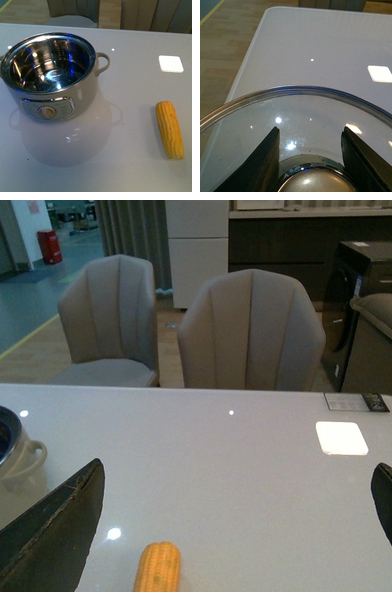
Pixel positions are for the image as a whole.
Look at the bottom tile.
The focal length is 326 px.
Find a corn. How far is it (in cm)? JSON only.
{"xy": [158, 567], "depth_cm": 37.7}
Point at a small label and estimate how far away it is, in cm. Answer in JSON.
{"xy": [357, 402], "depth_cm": 77.6}
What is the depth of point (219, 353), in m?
1.05
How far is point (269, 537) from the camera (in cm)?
47.6
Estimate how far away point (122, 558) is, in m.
0.44
